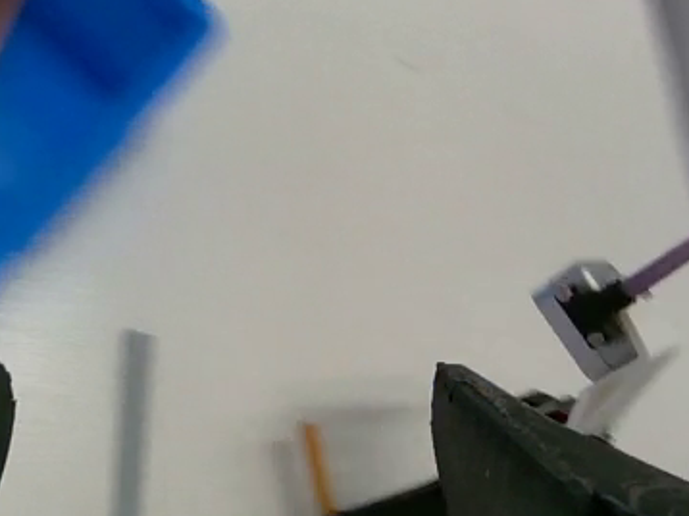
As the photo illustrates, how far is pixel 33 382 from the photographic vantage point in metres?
0.315

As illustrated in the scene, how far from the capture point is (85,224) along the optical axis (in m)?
0.352

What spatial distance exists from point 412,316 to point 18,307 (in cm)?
24.8

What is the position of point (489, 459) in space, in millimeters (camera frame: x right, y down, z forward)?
(21, 30, 115)

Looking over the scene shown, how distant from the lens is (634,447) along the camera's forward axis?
605 millimetres

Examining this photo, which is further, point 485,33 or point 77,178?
point 485,33

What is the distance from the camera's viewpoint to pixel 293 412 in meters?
0.403

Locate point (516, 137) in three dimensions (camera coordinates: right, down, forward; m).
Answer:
(0.132, -0.093, 0.617)

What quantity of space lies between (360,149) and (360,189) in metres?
0.029

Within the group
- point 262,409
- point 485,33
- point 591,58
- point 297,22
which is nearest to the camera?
point 262,409

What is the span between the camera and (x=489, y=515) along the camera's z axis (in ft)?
0.377

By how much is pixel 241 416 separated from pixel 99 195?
0.434 feet

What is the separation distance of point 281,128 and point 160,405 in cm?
18.7

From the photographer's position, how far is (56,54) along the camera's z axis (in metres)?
0.360

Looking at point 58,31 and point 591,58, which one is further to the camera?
point 591,58

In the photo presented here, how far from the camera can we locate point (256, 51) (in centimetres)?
45.9

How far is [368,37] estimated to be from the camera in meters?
0.532

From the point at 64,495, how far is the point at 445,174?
342 mm

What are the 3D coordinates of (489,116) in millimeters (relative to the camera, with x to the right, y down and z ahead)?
(109, -107, 600)

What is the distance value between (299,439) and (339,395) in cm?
3.9

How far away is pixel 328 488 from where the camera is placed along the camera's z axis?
40.2 cm

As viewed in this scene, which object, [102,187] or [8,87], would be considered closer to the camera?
[8,87]

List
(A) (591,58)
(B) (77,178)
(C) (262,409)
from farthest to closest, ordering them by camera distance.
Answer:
(A) (591,58) → (C) (262,409) → (B) (77,178)
